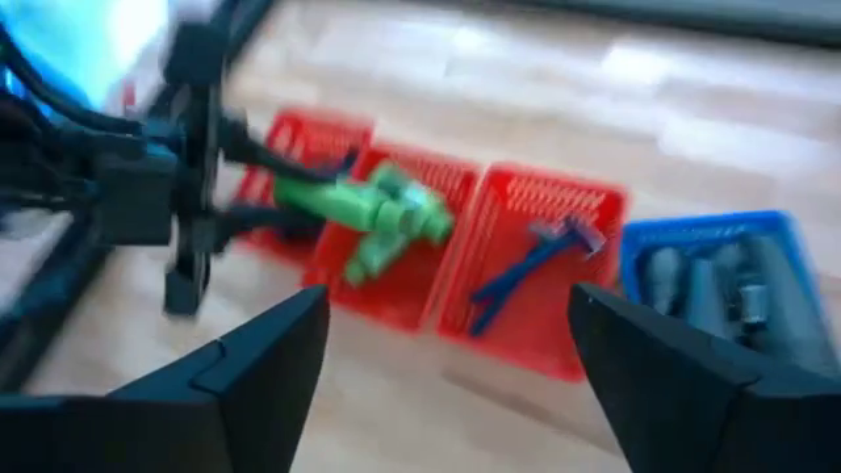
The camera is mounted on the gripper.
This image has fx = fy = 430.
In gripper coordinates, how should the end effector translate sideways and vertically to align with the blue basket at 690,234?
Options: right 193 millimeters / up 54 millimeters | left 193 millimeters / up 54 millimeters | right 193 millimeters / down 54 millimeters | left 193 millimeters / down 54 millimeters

right 193 millimeters / down 54 millimeters

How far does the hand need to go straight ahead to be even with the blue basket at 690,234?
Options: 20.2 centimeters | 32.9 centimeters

20.2 centimeters

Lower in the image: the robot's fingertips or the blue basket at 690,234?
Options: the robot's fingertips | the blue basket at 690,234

the robot's fingertips

